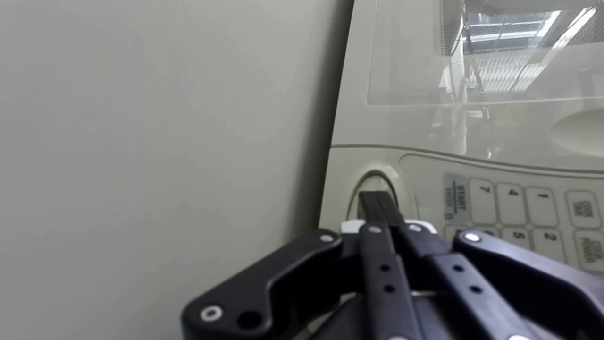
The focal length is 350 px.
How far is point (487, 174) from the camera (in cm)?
17.8
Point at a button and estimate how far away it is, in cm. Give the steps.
Location: (540, 196)
Edge pixels: (539, 188), (544, 226)
Span in the image = √((544 - 539)² + (226 - 188)²) = 38 px
True span ≈ 1.9 cm
Distance = focal length · true span / span in the image = 350 · 1.9 / 38 = 17.5 cm
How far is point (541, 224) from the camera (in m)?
0.163
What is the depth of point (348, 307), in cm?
8.8
